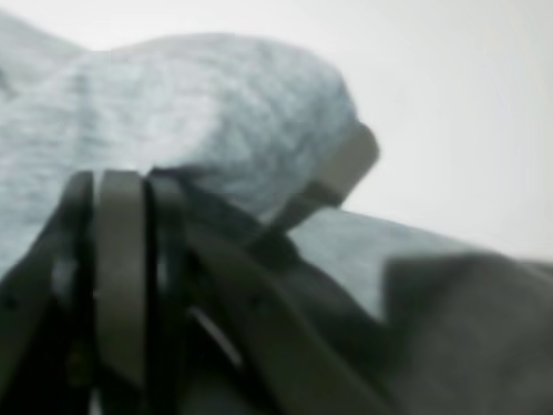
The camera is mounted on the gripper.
Q1. what is distance of the spot at pixel (x=237, y=326) to the camera
Answer in m.
A1. 0.082

Q2. the depth at the spot at pixel (x=120, y=29), in m?
A2. 0.178

Q3. How distant is the spot at pixel (x=254, y=283) from the spot at pixel (x=328, y=374), in m?
A3. 0.021

